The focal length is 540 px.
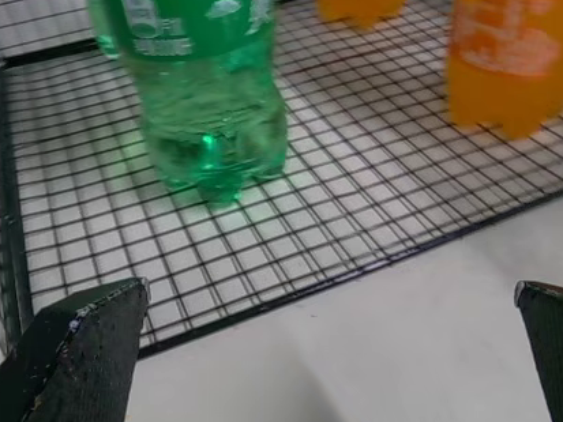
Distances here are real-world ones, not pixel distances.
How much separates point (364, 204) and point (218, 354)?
91 mm

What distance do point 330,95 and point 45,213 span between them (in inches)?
6.03

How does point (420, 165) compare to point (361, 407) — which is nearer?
point (361, 407)

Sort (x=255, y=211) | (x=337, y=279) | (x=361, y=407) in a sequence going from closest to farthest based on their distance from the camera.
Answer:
1. (x=361, y=407)
2. (x=337, y=279)
3. (x=255, y=211)

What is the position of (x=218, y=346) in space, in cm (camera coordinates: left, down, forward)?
(2.0, 4.4, 17.0)

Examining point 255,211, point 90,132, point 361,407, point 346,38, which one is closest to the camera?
point 361,407

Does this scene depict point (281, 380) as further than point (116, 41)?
No

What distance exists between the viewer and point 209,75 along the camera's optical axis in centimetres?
19.3

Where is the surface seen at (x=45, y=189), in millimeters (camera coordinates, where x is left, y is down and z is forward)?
(108, -10, 248)

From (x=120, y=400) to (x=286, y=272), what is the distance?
0.114 m

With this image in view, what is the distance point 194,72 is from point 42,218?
9.7 centimetres

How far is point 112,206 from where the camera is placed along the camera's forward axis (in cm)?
23.5

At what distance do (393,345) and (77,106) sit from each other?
0.223 metres

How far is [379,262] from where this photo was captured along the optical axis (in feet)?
0.642

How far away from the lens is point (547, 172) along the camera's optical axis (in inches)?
8.95

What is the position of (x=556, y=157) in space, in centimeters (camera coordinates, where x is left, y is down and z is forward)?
(-12.0, -2.3, 23.5)

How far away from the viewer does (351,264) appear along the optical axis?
19.6 cm

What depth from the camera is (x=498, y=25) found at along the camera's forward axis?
21.4 cm

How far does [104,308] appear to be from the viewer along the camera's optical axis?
0.270 ft

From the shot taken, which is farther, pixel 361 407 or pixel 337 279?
pixel 337 279

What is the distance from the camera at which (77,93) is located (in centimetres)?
31.2

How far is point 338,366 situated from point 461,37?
0.494ft

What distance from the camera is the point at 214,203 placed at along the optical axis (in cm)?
23.1
